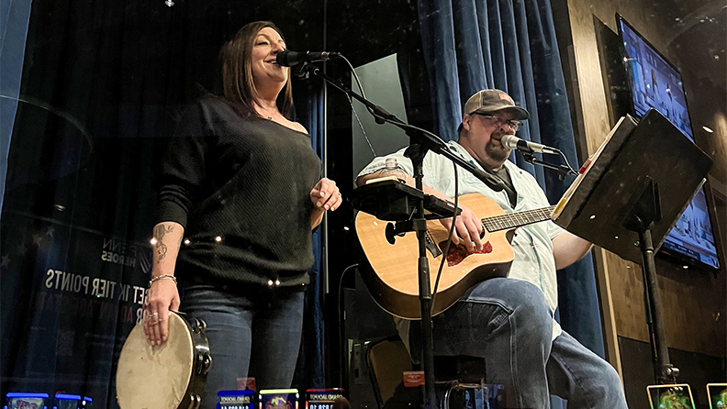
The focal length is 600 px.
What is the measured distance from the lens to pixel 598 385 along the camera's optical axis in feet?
5.27

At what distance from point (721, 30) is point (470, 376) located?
1515 mm

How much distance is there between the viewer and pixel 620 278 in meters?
1.81

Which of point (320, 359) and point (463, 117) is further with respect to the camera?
point (463, 117)

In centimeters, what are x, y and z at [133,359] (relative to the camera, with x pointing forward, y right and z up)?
(112, -43, -29)

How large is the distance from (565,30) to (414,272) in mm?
1107

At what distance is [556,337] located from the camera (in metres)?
1.63

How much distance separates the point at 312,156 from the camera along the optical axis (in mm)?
1483

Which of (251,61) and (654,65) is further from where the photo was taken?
(654,65)

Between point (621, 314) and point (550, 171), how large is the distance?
478 millimetres

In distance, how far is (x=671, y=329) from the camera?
179cm

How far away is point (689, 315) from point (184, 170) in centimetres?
153

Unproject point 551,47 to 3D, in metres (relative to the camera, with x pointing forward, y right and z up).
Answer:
(2.01, 0.63, 0.53)

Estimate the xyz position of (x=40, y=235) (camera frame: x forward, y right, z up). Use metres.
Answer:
(1.13, -0.60, -0.06)

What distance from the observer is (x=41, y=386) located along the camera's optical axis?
1046 mm

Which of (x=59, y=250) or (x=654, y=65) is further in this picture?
(x=654, y=65)

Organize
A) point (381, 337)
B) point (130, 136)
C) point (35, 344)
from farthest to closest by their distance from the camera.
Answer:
point (381, 337) → point (130, 136) → point (35, 344)

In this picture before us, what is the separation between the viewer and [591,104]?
197cm

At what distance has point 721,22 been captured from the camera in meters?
2.06

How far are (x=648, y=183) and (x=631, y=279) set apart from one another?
515 millimetres

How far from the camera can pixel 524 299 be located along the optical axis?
5.07 feet

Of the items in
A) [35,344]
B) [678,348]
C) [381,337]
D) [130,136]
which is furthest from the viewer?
[678,348]

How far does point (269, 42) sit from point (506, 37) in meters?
0.87
